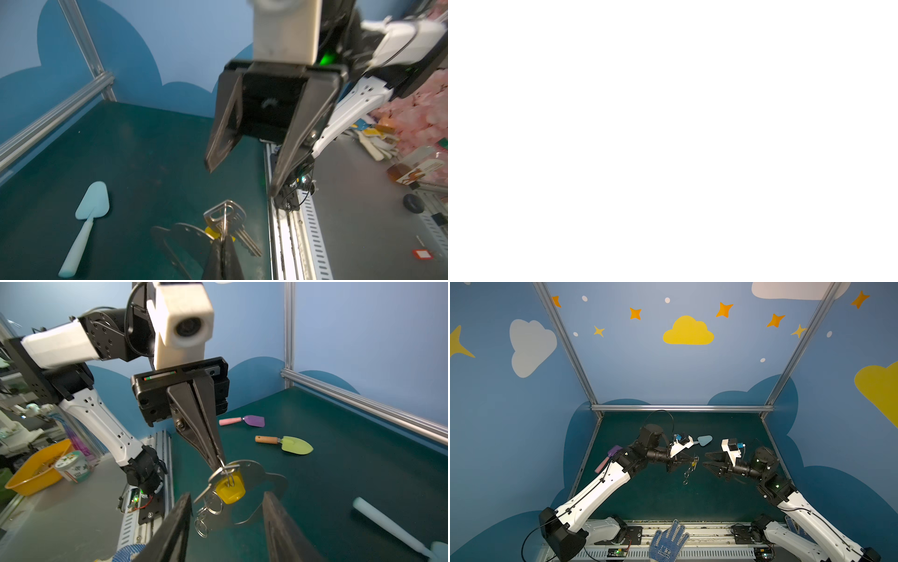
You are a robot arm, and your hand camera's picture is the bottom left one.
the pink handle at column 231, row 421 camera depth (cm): 70.7
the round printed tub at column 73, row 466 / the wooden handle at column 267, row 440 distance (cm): 71.8
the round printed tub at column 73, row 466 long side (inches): 4.5
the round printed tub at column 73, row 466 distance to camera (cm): 57.8
